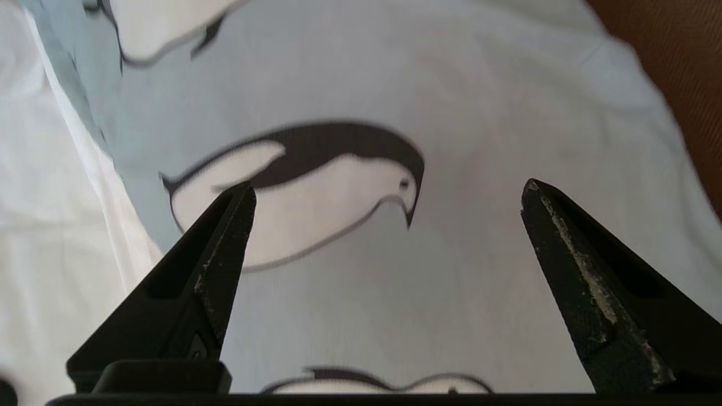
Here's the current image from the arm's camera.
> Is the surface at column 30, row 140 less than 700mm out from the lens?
Yes.
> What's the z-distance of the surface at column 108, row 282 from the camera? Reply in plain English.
The distance from the camera to the surface at column 108, row 282 is 362mm.
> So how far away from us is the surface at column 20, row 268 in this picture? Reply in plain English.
The camera is separated from the surface at column 20, row 268 by 350mm.
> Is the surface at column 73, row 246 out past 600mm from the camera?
No.
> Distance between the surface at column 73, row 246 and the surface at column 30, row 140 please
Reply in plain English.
The real-world distance between the surface at column 73, row 246 and the surface at column 30, row 140 is approximately 123mm.
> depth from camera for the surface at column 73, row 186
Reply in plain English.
From the look of it, the surface at column 73, row 186 is 375mm from the camera.
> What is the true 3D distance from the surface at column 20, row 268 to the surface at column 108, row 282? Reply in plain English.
The surface at column 20, row 268 and the surface at column 108, row 282 are 80mm apart.
